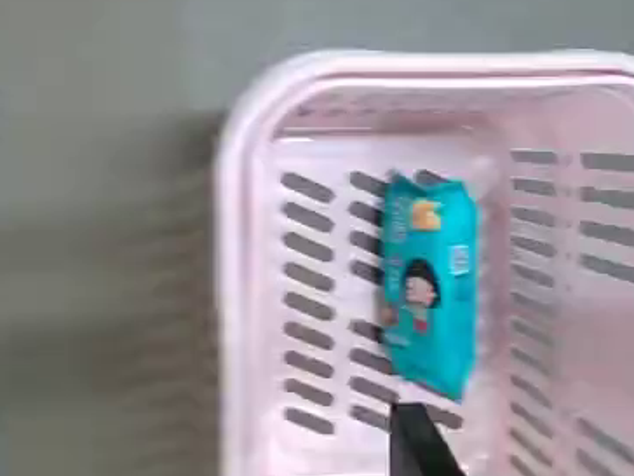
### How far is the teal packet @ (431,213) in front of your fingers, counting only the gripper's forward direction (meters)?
0.215 meters

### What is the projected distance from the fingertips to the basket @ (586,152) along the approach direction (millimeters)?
180 millimeters

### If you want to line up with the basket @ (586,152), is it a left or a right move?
right

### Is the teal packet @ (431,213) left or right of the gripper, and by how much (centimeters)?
11.5 centimeters right

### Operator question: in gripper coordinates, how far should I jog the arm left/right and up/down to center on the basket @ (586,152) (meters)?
0.180 meters right and 0.044 meters up

